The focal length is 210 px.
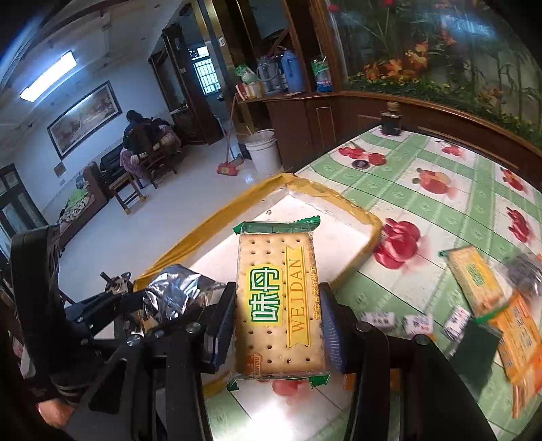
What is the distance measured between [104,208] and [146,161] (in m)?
1.681

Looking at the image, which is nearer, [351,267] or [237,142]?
[351,267]

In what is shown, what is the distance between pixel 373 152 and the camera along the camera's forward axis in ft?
1.349

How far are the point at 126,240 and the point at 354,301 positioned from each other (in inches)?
97.57

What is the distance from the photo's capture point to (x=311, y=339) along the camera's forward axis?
93 mm

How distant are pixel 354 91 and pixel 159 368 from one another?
150.5cm

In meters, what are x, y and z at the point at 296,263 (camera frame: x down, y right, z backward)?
(0.017, 0.011, -0.118)

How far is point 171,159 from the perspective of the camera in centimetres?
310.3

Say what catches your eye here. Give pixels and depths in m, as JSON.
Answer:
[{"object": "green-and-white fruit-print cloth", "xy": [423, 190], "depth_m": 0.291}, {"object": "tray", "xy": [339, 200], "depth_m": 0.273}, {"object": "yellow label", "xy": [278, 299], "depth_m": 0.106}, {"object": "dark jar", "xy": [390, 122], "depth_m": 0.443}]

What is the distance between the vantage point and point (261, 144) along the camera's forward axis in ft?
5.865

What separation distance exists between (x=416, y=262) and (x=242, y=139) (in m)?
2.381

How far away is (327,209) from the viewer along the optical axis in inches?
11.65

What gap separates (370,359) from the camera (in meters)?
0.059

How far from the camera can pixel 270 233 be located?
13.2 cm

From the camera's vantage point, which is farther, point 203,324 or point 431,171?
point 431,171

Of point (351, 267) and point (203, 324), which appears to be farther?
point (351, 267)

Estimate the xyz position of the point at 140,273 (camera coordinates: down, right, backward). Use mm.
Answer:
(339, -1148, -1477)

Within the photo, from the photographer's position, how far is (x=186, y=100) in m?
2.885
